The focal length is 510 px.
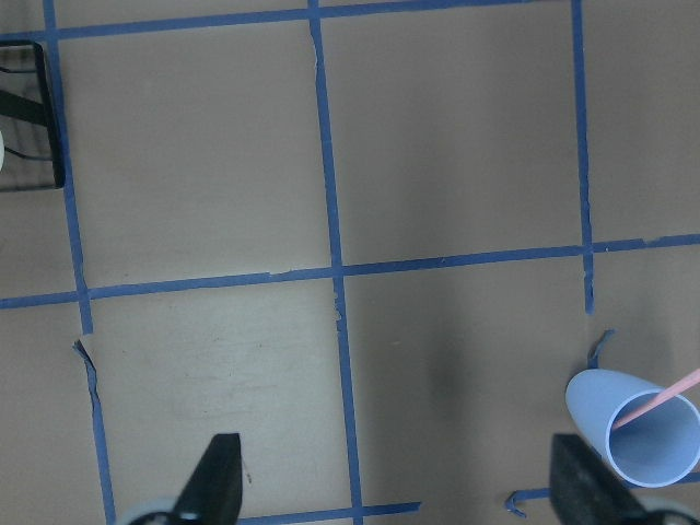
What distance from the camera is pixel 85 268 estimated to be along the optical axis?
477 mm

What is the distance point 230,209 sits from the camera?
1.564 ft

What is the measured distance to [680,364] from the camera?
0.50 metres

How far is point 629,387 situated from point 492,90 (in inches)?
11.32

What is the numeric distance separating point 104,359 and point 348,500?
0.27 meters

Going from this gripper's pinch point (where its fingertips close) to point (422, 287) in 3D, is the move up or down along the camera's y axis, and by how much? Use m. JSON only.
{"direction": "up", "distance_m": 0.034}

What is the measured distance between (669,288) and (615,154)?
141 millimetres

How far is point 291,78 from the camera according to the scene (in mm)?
470

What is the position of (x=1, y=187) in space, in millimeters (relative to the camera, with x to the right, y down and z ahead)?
(-327, -69, 466)

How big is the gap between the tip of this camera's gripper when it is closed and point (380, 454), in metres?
0.36

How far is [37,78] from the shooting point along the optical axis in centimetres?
46.0

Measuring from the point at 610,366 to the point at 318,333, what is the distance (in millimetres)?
289

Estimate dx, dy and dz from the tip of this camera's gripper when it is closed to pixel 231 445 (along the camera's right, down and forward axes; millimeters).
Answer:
(-45, -9, -24)

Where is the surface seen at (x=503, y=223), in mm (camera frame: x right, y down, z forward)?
(142, -36, 484)

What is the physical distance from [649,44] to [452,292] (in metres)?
0.30

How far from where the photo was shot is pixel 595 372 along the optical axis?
0.47m

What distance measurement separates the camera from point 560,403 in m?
0.50

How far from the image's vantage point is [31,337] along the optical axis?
48.0cm

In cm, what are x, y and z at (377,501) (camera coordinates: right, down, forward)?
(2.3, 23.7, 50.0)

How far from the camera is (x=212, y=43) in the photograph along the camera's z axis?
1.527 ft

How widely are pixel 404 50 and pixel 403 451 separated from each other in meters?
0.38

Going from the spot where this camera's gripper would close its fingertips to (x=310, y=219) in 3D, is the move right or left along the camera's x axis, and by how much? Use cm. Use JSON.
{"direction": "left", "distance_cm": 5.4}
